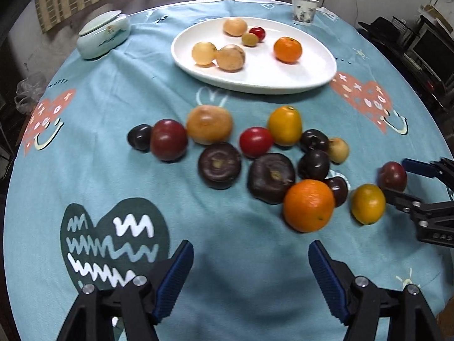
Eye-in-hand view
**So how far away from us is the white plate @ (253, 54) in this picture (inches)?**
9.9 in

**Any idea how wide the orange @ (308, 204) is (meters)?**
0.046 m

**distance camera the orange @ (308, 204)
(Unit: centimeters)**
14.0 cm

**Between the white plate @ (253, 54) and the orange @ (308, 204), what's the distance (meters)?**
0.253 m

